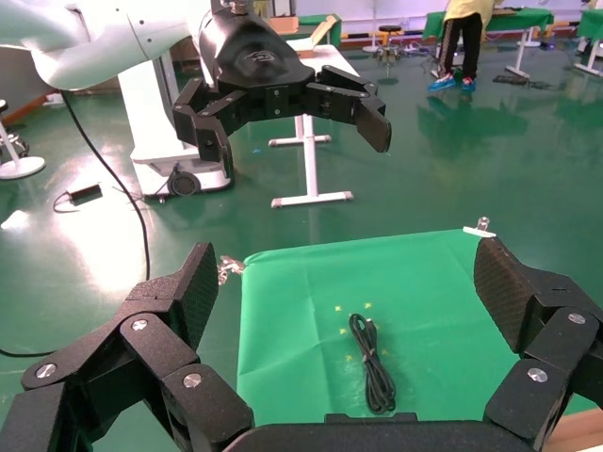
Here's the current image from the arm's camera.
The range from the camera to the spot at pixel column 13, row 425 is 75 mm.
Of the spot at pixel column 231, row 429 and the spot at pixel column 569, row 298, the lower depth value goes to the spot at pixel column 231, row 429.
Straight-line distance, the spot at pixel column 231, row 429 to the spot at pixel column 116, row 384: 40 mm.
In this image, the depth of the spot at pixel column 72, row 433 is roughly 83 mm.
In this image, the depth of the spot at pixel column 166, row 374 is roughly 86 mm.
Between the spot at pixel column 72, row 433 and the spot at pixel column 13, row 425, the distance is 11 mm.
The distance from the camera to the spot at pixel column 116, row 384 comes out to 97 mm.
